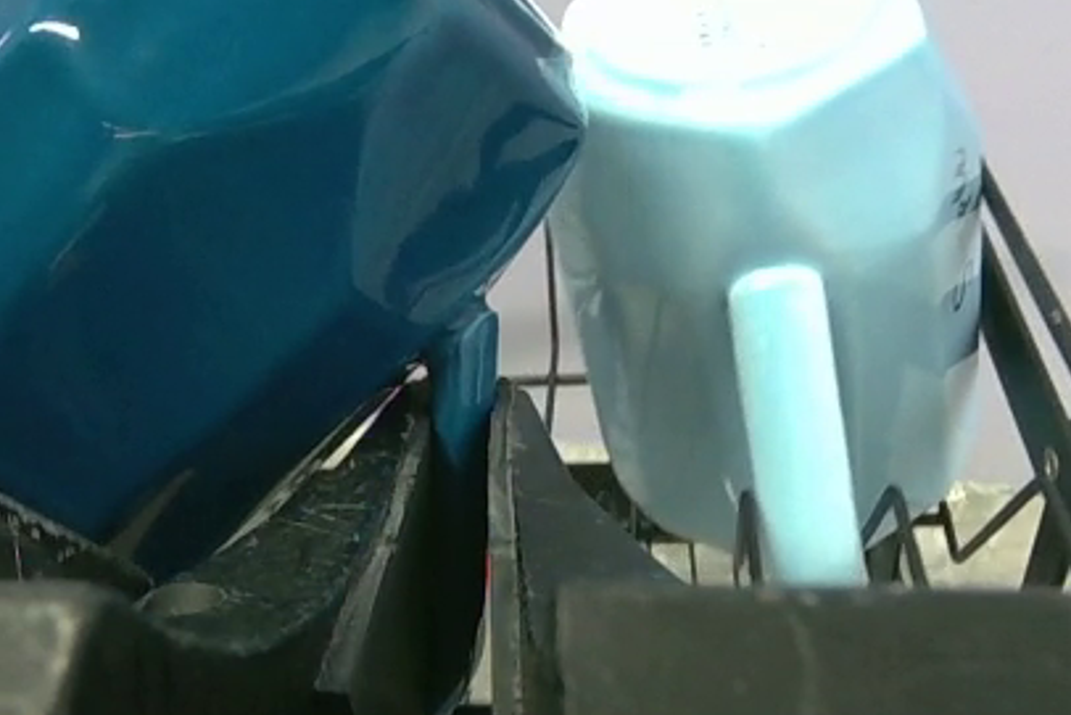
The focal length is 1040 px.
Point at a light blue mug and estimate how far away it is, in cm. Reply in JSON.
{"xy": [763, 217], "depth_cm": 15.6}
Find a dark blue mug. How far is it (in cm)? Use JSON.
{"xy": [183, 146], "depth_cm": 9.2}
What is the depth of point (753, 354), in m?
0.161
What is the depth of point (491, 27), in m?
0.106
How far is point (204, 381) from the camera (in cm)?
10.2
